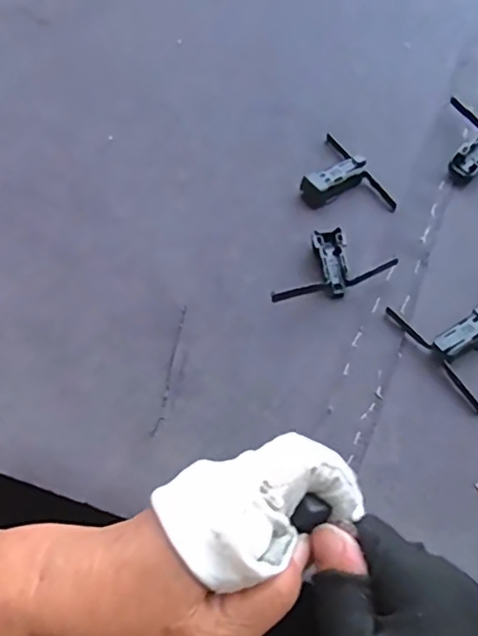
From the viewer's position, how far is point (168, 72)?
0.546 metres

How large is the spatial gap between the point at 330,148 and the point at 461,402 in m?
0.230

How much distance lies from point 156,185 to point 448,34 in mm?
291

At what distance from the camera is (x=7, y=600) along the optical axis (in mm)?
230

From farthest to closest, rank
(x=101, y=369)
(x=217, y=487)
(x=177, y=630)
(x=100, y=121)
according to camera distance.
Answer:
(x=100, y=121), (x=101, y=369), (x=217, y=487), (x=177, y=630)

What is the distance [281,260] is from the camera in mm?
419

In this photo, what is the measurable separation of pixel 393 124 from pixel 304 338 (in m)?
0.209

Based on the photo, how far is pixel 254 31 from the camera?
0.564 m

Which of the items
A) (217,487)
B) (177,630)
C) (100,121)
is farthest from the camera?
(100,121)

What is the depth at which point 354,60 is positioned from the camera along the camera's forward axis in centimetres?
53.5

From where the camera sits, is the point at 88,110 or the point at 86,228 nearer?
the point at 86,228

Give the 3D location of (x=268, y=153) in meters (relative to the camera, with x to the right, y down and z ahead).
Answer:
(0.023, -0.120, 0.479)

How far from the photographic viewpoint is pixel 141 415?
0.358 m

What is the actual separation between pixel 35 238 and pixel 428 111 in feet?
1.010

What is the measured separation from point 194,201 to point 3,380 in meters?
0.176

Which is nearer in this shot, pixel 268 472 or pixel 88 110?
pixel 268 472

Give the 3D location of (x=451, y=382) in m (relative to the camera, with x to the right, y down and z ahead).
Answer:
(0.126, 0.038, 0.353)

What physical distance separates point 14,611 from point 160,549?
0.061 m

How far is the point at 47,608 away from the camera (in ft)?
0.730

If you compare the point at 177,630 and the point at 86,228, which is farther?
the point at 86,228

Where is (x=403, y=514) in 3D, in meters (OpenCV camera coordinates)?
(0.087, 0.104, 0.311)

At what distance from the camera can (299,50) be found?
543 millimetres

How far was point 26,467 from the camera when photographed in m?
0.346
